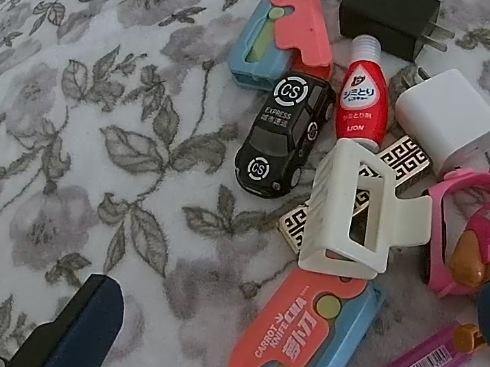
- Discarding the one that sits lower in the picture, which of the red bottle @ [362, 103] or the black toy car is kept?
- the red bottle
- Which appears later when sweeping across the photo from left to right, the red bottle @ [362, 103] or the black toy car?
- the red bottle
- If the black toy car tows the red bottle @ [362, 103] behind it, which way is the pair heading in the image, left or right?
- left
